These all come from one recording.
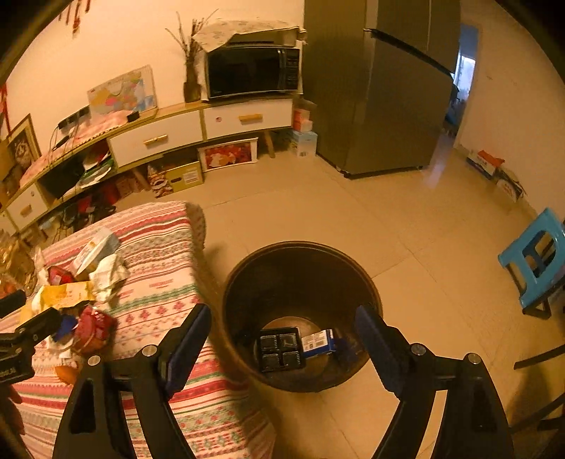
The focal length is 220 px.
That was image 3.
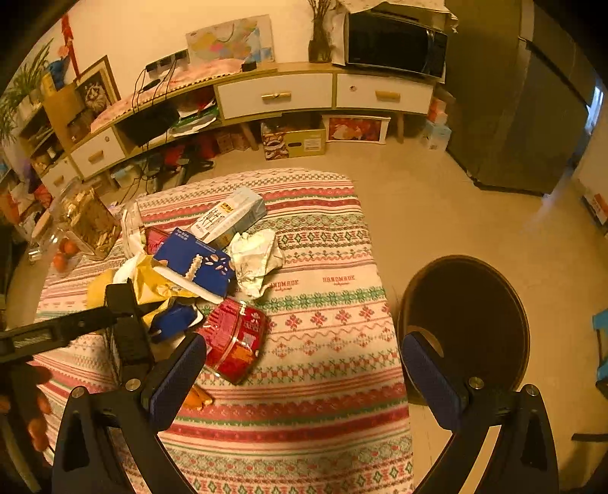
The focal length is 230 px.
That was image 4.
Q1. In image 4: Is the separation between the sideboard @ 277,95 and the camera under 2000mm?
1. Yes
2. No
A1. 1

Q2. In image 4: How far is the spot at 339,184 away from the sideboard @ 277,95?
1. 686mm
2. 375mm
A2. 1

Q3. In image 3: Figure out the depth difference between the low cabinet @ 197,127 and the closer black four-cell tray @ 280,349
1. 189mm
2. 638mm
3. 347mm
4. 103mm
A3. 3

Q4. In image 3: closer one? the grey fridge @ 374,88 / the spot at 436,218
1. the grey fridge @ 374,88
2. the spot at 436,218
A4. 1

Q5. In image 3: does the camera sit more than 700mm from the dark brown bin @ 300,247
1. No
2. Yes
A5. 1

